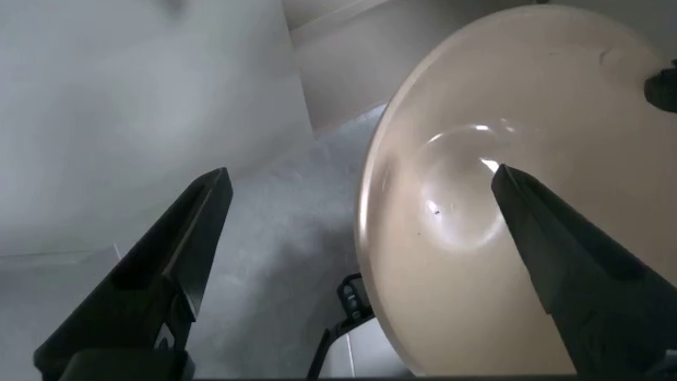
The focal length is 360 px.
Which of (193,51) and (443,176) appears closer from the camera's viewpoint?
(443,176)

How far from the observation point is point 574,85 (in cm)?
14.8

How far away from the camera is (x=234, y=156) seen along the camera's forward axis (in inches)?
17.98

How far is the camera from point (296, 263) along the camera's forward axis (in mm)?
670

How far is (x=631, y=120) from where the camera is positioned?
0.485ft

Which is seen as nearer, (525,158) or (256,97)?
(525,158)

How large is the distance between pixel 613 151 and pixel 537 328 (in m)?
0.085

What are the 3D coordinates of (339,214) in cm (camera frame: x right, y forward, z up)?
(0.1, 67.9, -4.6)

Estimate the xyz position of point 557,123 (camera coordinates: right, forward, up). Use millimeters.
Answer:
(100, 163, 30)

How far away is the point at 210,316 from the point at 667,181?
0.679 m

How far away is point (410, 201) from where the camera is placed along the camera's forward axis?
16.9 centimetres

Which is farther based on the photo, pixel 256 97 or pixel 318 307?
pixel 318 307

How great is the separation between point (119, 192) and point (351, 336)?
0.317 m

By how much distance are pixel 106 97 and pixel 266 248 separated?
471 millimetres

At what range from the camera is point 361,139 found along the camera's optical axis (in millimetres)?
694

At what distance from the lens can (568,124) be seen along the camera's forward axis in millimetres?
161

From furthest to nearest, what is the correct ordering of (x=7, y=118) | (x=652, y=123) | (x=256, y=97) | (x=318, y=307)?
(x=318, y=307), (x=256, y=97), (x=7, y=118), (x=652, y=123)

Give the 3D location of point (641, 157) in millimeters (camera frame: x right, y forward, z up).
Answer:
(129, 150, 14)

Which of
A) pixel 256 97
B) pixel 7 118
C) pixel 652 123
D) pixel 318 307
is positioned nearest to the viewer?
pixel 652 123

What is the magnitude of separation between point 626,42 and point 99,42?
0.240m

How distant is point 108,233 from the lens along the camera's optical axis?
49.4 centimetres

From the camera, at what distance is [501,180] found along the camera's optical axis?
11.9cm

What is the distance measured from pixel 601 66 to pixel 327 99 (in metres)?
0.454
